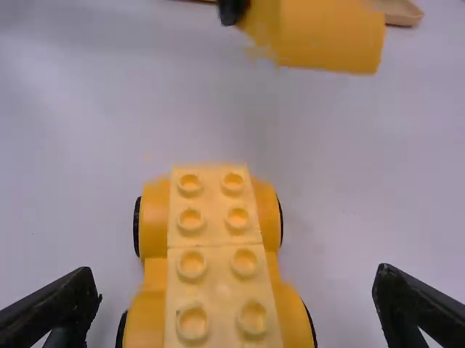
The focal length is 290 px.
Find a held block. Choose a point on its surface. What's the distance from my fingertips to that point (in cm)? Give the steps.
Where the fingertips would meet: at (235, 281), depth ~ 9.5 cm
Held block: at (327, 37), depth ~ 7.3 cm
Forward = object depth - fingertip depth = 7.3 - 9.5 = -2.2 cm
Right of the fingertips ~ 2.3 cm
Down from the fingertips ~ -7.1 cm
Straight-line distance = sqrt(forward**2 + right**2 + down**2) = sqrt((-2.2)**2 + 2.3**2 + (-7.1)**2) = 7.8 cm
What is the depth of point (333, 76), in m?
0.268
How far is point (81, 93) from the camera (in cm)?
21.0
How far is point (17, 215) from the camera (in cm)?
13.7
